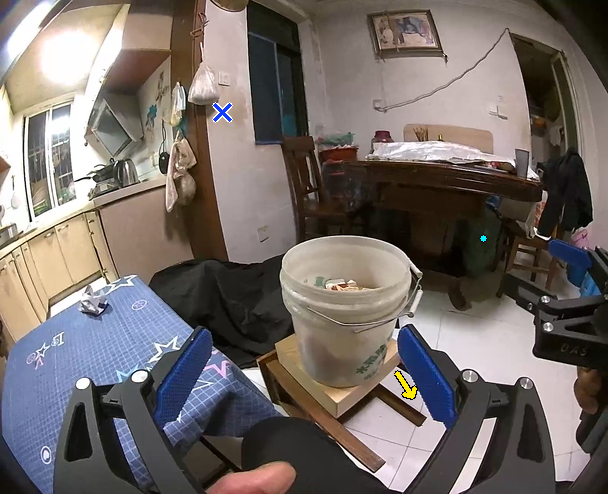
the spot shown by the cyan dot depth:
44.7 in
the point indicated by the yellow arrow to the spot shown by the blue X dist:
61.5 in
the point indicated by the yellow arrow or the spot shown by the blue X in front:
the point indicated by the yellow arrow
